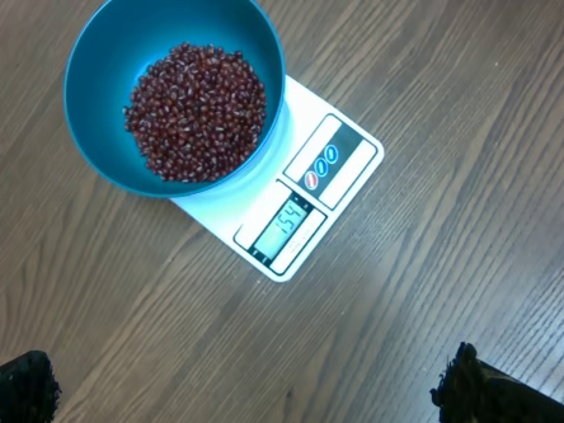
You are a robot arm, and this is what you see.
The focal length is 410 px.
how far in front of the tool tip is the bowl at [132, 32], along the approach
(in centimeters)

I'd say 30.1 cm.

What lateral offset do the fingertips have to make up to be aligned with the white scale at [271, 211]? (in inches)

About 0.5 in to the right.

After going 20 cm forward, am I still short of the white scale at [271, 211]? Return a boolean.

true

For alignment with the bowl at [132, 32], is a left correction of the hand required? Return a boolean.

true

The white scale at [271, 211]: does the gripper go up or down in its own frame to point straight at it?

Move down.

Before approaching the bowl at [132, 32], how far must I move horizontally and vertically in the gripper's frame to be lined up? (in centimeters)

Move 10.2 cm to the left and 6.9 cm up.

